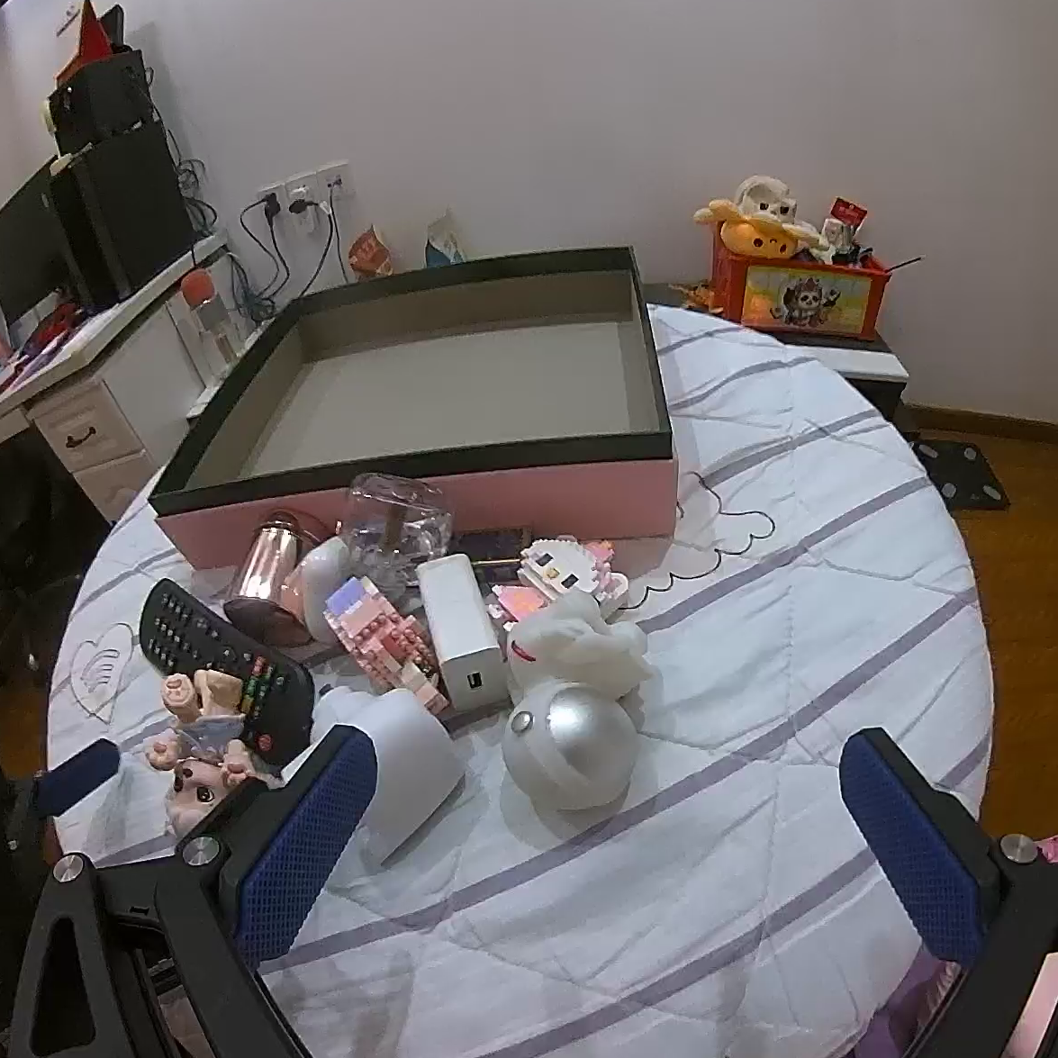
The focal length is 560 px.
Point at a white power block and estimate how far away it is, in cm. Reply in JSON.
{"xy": [462, 631], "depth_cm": 19.6}
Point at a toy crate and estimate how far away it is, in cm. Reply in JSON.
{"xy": [762, 293], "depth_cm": 91.5}
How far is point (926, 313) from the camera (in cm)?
113.1
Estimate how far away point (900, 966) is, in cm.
13.9
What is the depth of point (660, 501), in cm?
24.6
